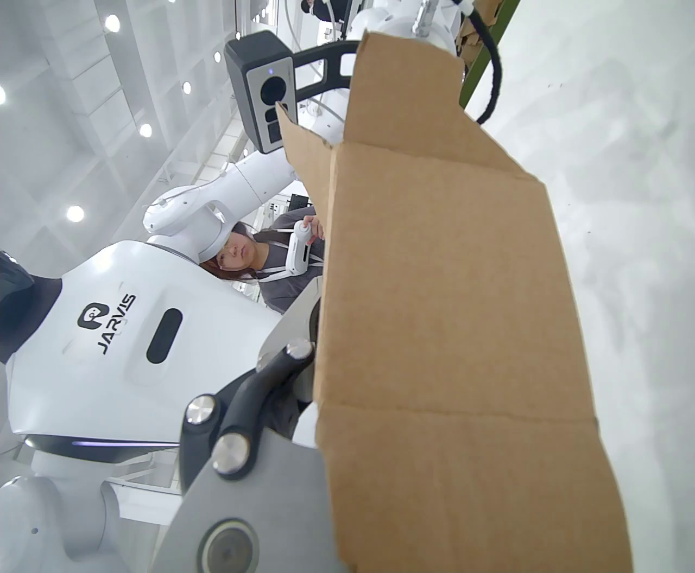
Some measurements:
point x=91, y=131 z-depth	362.5 centimetres
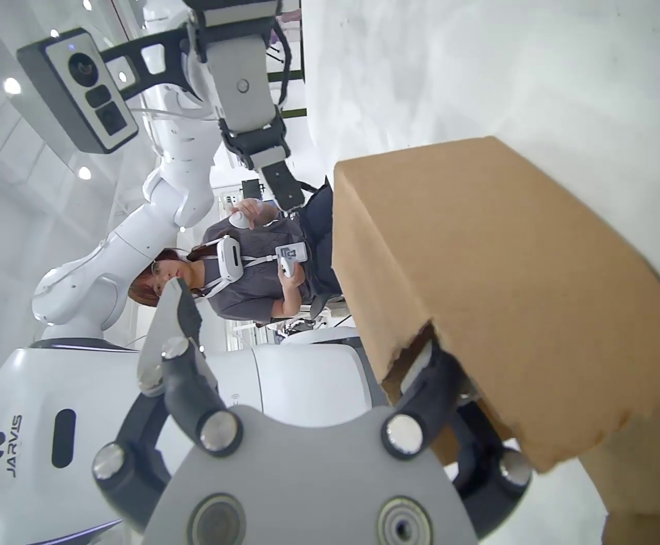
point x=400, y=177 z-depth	9.7 centimetres
